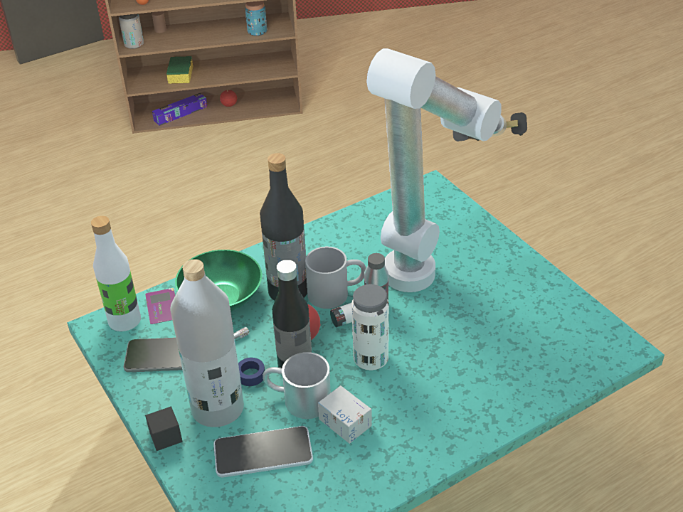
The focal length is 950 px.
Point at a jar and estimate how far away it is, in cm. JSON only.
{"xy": [370, 326], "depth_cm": 155.7}
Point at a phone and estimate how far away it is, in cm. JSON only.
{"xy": [262, 451], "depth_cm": 149.9}
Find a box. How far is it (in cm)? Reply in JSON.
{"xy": [345, 414], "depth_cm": 150.7}
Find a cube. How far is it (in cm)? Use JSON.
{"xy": [163, 428], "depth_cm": 149.5}
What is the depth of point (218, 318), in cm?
140.5
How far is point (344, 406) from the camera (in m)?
1.519
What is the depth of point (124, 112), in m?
3.420
